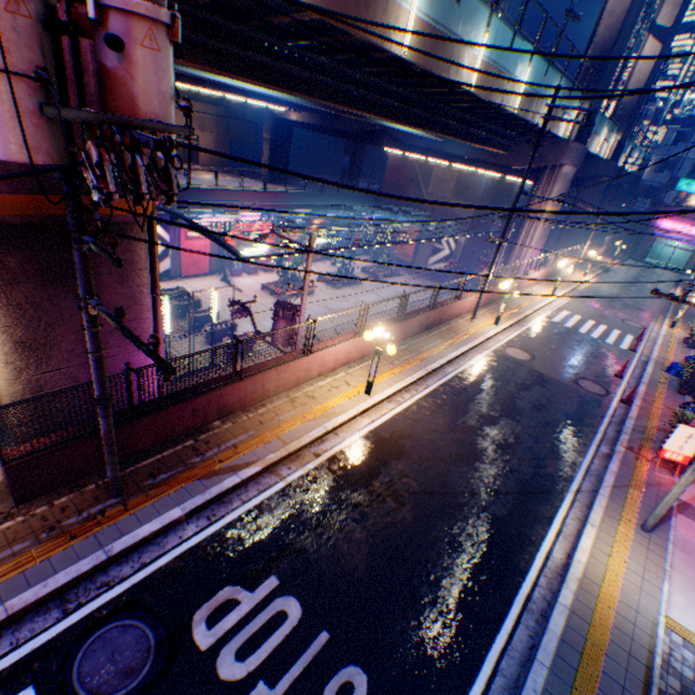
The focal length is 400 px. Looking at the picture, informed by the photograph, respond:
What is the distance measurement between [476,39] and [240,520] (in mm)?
18200

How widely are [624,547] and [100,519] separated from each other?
11.2 meters

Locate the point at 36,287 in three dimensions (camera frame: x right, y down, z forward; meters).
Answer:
(-5.76, -1.09, 7.47)

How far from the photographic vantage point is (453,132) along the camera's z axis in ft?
76.3

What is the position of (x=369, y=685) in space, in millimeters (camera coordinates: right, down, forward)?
(350, 5220, 5915)

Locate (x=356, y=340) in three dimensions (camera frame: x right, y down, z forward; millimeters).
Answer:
(311, -221, 13676)

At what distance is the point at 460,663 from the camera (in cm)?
642

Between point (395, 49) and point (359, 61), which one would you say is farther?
point (359, 61)

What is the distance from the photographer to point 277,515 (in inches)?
328

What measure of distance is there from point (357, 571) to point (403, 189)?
4592 centimetres

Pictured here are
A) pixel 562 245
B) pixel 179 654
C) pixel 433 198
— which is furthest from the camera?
pixel 433 198

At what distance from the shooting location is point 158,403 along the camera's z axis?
8924 mm

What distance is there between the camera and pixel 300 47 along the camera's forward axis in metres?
14.0

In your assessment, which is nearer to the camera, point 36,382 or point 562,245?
point 36,382

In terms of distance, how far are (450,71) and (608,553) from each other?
640 inches

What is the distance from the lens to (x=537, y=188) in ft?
96.3

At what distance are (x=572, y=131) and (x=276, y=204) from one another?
24.0 metres

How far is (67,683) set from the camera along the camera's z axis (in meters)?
5.33

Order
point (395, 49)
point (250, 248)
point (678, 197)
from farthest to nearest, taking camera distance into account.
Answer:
point (678, 197)
point (250, 248)
point (395, 49)

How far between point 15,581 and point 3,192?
6195mm

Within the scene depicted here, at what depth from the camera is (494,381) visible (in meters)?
15.5

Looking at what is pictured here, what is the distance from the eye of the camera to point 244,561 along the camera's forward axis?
7.30 metres

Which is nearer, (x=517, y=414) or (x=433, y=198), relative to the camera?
(x=517, y=414)
